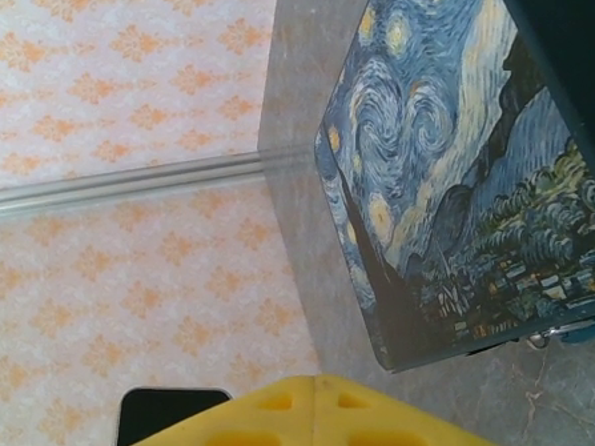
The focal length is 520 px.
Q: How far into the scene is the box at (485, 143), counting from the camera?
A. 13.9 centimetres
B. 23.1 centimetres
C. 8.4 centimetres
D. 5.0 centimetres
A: A
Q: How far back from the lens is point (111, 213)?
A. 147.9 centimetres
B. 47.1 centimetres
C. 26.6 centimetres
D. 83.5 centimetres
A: D
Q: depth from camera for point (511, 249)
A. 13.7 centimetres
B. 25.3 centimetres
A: A
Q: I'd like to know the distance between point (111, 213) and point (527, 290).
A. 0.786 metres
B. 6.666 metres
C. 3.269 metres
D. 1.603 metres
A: A
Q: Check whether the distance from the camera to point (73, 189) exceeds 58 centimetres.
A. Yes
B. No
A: A
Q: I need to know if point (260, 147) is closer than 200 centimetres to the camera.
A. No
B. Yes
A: B
